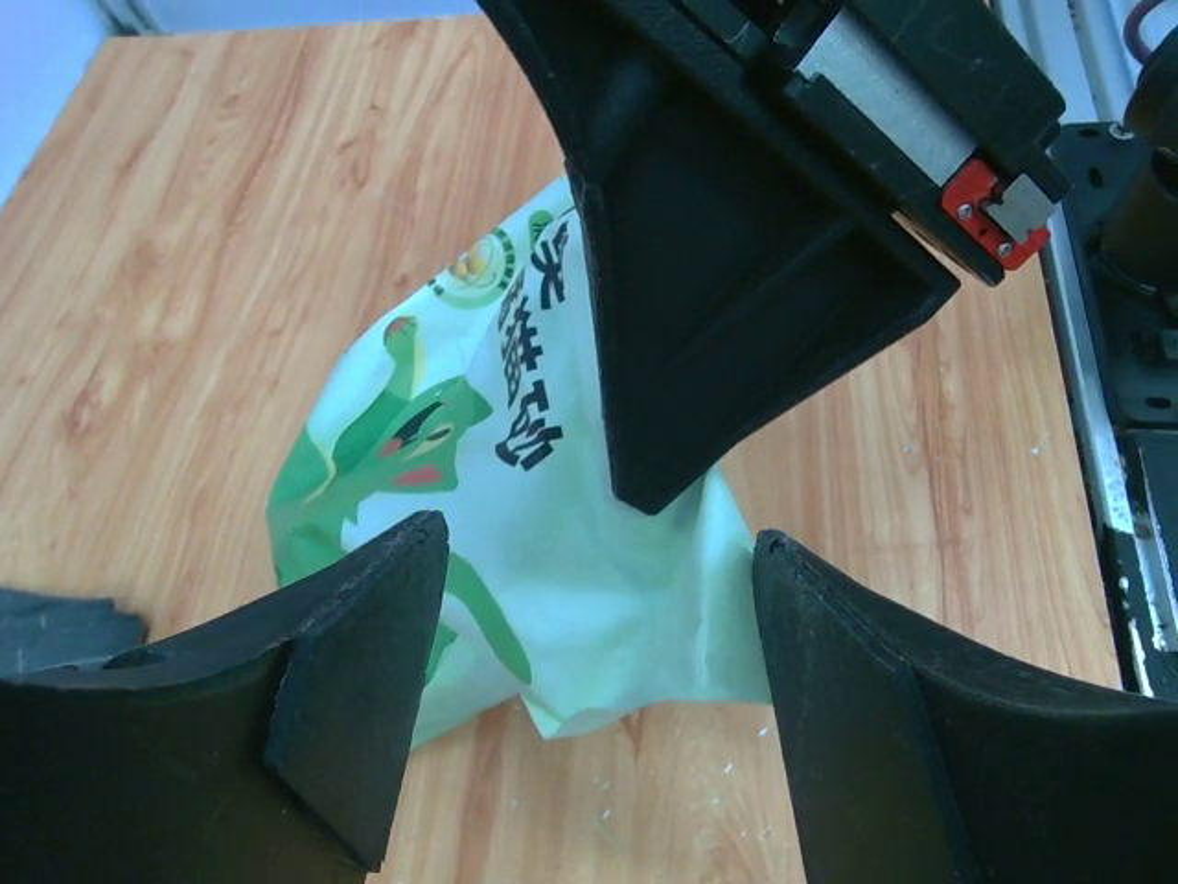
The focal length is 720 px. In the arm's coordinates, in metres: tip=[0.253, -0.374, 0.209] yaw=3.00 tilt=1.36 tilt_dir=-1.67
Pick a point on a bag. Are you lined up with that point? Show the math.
Bag: pixel (595, 608)
Where the gripper would land, going straight down: (626, 597)
Gap right in the picture ~ -0.009 m
Gap up in the picture ~ -0.001 m
Picture right, in the arm's axes = (cos(yaw), sin(yaw)) = (cos(3.00), sin(3.00)) = (-0.990, 0.141)
Picture up, in the arm's axes = (-sin(yaw), cos(yaw)) = (-0.141, -0.990)
Move = gap right * picture right + gap up * picture up = -0.009 * (-0.990, 0.141) + (-0.001) * (-0.141, -0.990) = (0.009, 0.000) m
Target = tip + move = (0.253, -0.374) + (0.009, 0.000) = (0.262, -0.374) m
Distance to move = sqrt(0.009**2 + 0.000**2) = 0.009 m
Lined up (within 0.02 m)? 0.009 < 0.02, so yes
